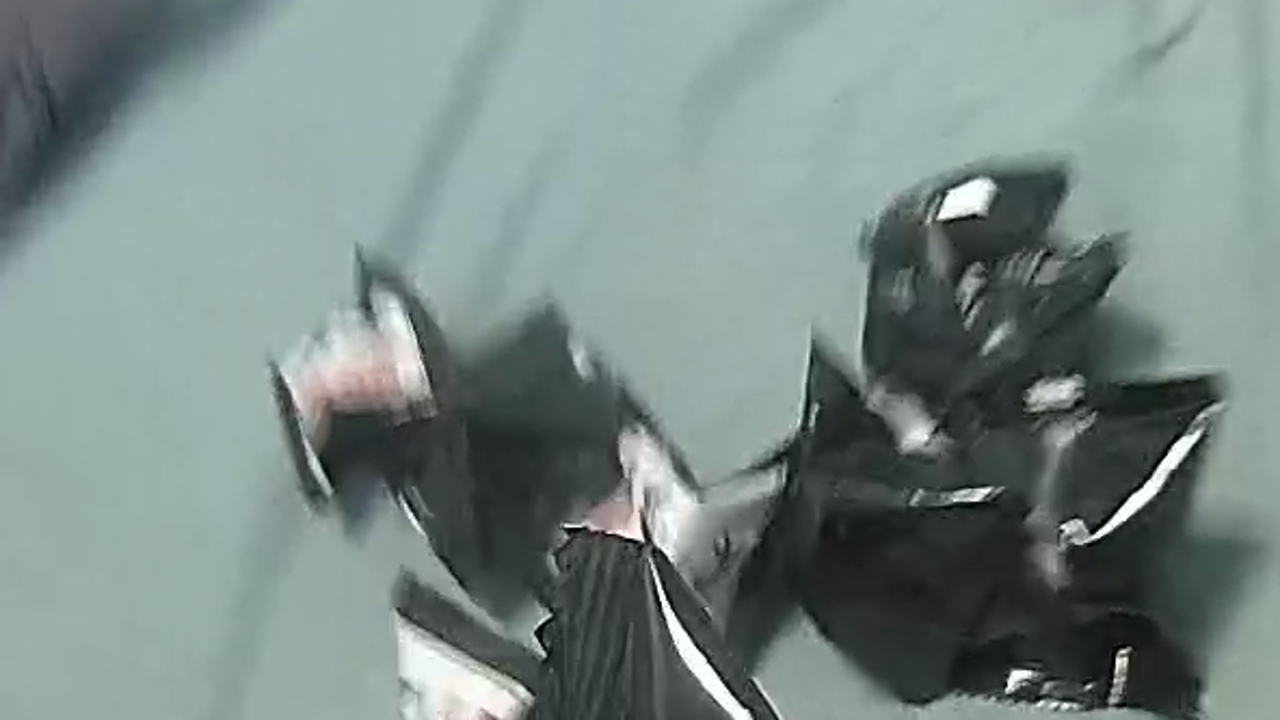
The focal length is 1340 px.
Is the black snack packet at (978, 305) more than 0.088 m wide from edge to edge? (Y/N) N
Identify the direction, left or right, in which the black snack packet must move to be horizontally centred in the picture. left
